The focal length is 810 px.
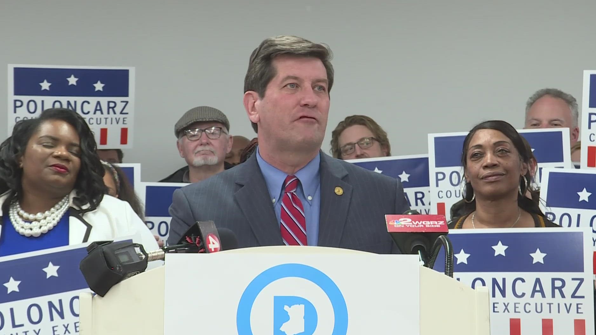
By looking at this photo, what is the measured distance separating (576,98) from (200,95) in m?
3.34

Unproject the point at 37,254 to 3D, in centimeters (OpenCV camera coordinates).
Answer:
(-105, 35, 323)

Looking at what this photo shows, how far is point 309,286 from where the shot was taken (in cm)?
151

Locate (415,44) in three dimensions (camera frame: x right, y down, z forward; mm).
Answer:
(1070, -1122, 7356)

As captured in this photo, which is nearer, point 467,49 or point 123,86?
point 123,86

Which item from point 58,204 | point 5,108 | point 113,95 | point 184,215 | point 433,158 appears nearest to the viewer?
point 184,215

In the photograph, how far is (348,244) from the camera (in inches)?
93.7

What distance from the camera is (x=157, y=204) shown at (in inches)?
194

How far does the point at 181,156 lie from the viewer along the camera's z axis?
5.60m

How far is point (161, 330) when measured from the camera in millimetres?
1521

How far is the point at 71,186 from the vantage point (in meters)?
3.65

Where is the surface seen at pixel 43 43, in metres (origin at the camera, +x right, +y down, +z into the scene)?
(-2.24, -1.09, 7.07)

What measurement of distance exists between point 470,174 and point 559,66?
152 inches

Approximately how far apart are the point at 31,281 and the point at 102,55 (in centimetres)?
418

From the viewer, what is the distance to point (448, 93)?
7359mm

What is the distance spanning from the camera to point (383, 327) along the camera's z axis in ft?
4.91

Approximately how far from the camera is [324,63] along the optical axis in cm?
255

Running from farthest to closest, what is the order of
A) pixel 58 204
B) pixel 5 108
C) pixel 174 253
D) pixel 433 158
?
pixel 5 108
pixel 433 158
pixel 58 204
pixel 174 253

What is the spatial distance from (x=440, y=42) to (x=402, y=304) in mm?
6102

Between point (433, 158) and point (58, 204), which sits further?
point (433, 158)

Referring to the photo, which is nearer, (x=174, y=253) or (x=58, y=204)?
(x=174, y=253)

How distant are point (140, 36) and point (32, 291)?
14.1 feet

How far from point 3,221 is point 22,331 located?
571 mm
